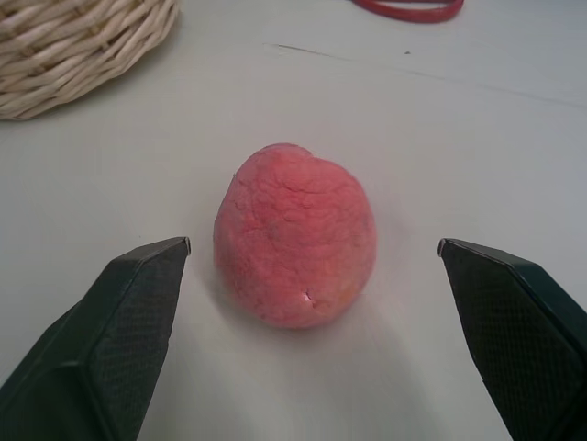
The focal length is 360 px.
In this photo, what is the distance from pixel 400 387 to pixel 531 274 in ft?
0.248

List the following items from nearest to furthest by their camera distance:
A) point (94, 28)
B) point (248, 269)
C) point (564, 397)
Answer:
point (564, 397) < point (248, 269) < point (94, 28)

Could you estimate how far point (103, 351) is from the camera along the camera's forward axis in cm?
5.7

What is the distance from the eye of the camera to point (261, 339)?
139mm

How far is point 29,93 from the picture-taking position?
20.0 centimetres

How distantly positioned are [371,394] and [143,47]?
0.225 meters

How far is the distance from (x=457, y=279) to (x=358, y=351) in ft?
0.190

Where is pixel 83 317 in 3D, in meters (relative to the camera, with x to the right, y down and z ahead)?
(-0.034, 0.016, 0.060)

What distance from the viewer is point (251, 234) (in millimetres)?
122

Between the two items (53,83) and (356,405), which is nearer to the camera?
(356,405)

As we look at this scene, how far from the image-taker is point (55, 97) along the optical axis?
20.6cm

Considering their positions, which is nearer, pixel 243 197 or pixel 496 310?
pixel 496 310

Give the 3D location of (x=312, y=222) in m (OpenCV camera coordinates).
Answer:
(0.008, 0.002, 0.118)

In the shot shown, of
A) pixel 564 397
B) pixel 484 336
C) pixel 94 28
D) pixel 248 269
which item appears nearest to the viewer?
pixel 564 397

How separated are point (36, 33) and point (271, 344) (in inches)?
7.46

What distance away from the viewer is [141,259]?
73mm

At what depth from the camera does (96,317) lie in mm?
59

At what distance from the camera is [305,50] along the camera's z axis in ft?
0.900

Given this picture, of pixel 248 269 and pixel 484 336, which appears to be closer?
pixel 484 336

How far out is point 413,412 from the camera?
0.121 metres

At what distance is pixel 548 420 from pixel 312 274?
70 millimetres

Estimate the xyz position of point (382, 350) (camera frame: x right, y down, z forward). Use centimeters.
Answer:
(3.5, 5.0, 13.5)
